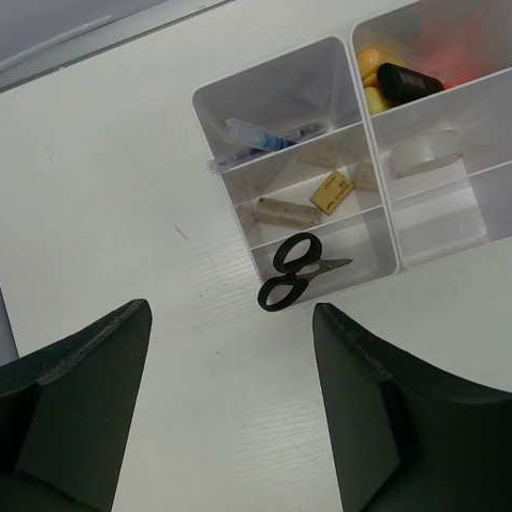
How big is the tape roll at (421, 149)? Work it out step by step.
Physical size ≈ 5.1 cm
Edges: (392, 163), (459, 143)
Size in the image = sqrt((459 - 392)^2 + (163 - 143)^2) = 70 px
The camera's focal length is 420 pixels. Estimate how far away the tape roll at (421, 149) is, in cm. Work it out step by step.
Depth = focal length * physical size / size in the image = 420 * 5.1 / 70 = 30.6 cm
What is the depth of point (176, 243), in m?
0.387
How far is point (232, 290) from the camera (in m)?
0.378
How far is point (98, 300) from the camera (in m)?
0.397
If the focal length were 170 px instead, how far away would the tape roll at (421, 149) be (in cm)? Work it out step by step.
Depth = focal length * physical size / size in the image = 170 * 5.1 / 70 = 12.4 cm
